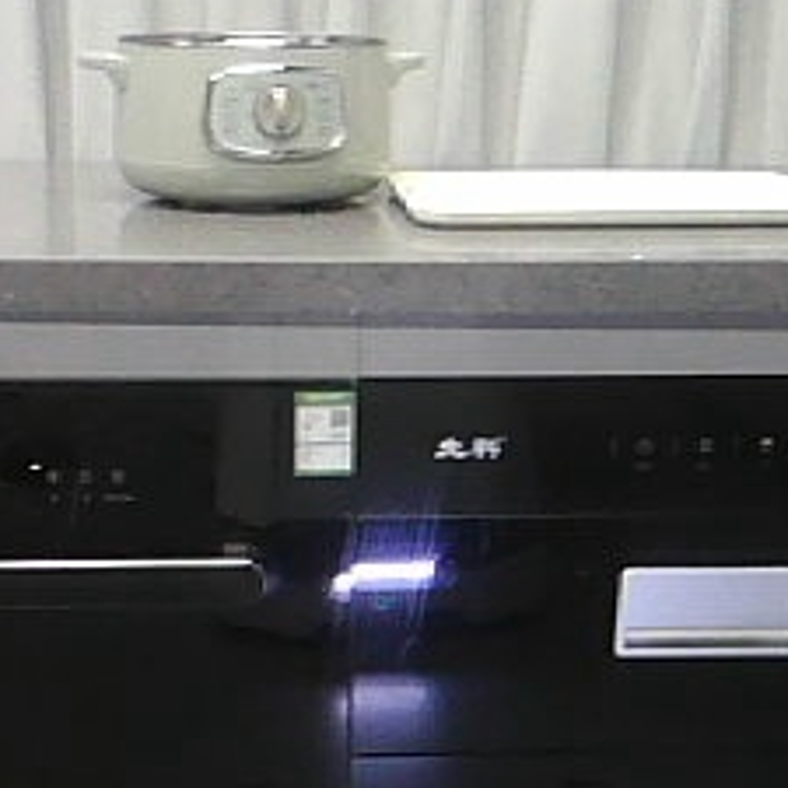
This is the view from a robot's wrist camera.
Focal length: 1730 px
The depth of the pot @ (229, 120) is 144 centimeters.
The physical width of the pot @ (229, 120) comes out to 14 centimeters.
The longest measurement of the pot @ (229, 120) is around 23 centimeters.
